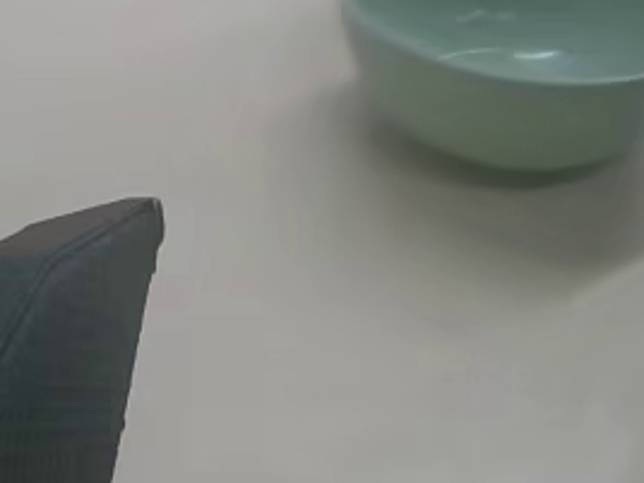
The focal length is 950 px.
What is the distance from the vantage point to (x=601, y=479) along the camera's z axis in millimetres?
222

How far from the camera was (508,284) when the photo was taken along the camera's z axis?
27.3 cm

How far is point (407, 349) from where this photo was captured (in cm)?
25.4

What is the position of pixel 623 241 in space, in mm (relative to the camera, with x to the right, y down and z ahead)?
(93, 0, 286)

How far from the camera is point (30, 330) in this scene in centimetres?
7.2

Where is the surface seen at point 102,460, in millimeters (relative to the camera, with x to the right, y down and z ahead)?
(-19, 19, 86)

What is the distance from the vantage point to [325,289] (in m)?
0.27

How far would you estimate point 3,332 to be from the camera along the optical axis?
71 millimetres

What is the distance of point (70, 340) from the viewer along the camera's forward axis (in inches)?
3.12

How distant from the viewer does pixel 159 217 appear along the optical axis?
3.97 inches

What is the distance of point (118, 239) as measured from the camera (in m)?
0.09

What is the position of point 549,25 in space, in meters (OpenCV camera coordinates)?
(0.086, -0.082, 0.348)
